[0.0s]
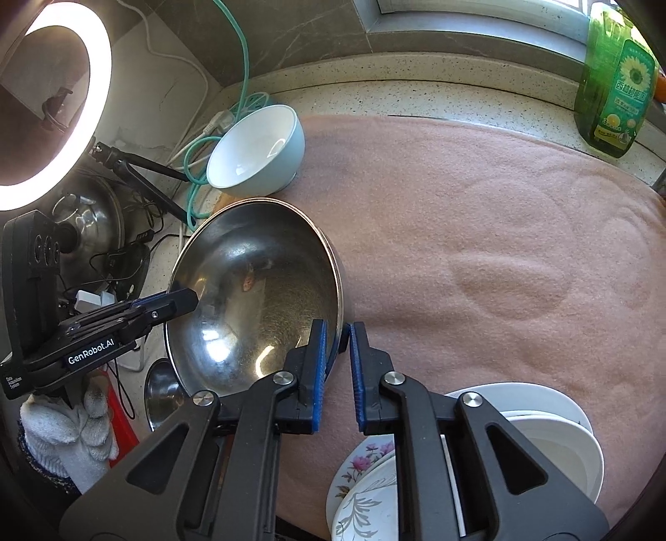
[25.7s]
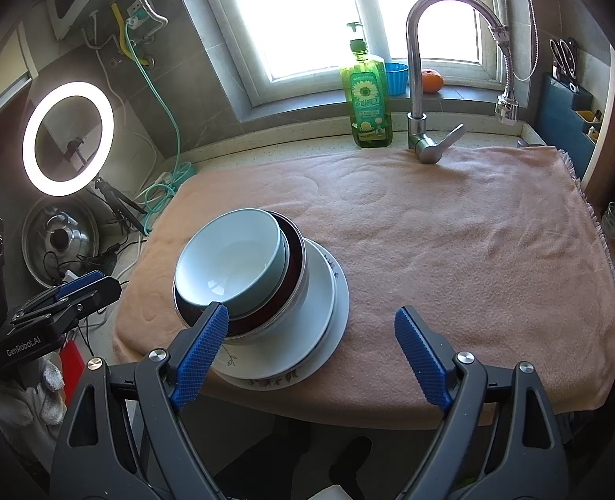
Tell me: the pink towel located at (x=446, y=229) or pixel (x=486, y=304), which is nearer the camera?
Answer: Pixel (x=486, y=304)
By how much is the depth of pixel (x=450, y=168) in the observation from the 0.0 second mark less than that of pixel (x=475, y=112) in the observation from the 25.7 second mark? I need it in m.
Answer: 0.214m
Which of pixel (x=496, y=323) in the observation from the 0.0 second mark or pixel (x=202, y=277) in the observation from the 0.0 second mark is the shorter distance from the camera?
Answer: Pixel (x=496, y=323) in the observation from the 0.0 second mark
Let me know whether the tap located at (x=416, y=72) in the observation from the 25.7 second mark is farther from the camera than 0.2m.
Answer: Yes
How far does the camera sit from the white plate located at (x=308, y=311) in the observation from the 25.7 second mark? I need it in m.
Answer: About 0.233m
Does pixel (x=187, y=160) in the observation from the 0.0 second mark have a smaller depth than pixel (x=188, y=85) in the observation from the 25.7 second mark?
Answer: Yes
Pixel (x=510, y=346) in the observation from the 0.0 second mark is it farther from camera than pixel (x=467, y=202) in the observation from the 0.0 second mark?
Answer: No
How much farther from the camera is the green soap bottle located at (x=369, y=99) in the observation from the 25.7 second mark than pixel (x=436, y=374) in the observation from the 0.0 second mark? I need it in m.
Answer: 0.241m
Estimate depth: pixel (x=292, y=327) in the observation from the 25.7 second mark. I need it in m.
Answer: About 0.228m
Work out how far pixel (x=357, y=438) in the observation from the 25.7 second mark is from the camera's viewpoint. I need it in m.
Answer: About 0.791m
